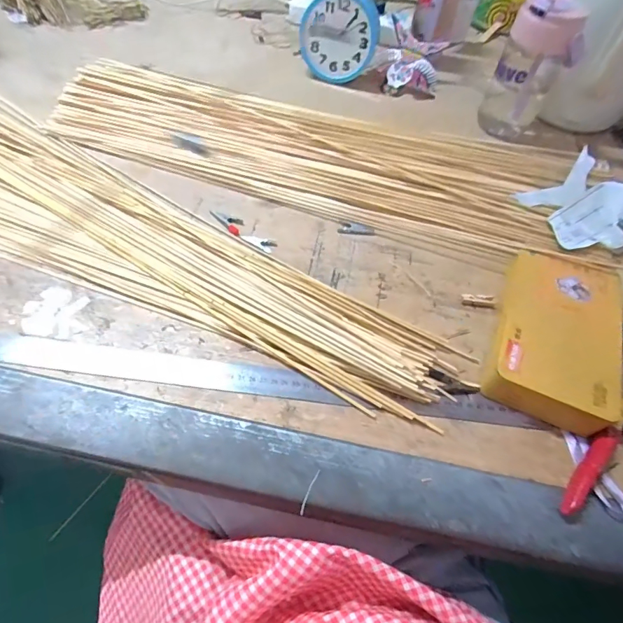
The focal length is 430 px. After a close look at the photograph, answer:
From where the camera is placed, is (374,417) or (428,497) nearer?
(428,497)

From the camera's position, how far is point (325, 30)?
66.6cm

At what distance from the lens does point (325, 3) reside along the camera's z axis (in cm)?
64.4

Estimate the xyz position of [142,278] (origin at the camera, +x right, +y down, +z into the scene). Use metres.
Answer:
(-0.173, -0.034, 0.433)

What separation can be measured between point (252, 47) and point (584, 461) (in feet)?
2.491

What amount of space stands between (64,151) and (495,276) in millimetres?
539

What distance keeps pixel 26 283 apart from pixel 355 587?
0.427 metres

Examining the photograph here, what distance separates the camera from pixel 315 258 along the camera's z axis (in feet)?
1.580

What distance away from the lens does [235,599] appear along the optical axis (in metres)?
0.327

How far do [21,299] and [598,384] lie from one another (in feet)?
1.769

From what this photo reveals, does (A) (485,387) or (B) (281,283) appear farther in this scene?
(B) (281,283)

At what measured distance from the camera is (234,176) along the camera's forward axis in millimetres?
537

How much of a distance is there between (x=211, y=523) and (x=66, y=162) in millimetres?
451

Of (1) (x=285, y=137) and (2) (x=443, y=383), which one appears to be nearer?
(2) (x=443, y=383)

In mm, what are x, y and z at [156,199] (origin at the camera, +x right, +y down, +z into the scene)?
(-183, -132, 505)

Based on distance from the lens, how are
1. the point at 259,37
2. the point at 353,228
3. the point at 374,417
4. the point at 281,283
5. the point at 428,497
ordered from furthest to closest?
the point at 259,37 → the point at 353,228 → the point at 281,283 → the point at 374,417 → the point at 428,497

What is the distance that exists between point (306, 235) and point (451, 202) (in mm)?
187

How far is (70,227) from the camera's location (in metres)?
0.465

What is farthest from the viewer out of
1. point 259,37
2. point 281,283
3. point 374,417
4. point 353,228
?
point 259,37

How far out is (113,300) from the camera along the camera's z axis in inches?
16.54

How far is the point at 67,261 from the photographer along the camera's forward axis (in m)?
0.441

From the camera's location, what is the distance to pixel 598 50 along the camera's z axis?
1.901ft

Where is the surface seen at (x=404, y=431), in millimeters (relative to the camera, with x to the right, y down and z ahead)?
(81, 106, 373)
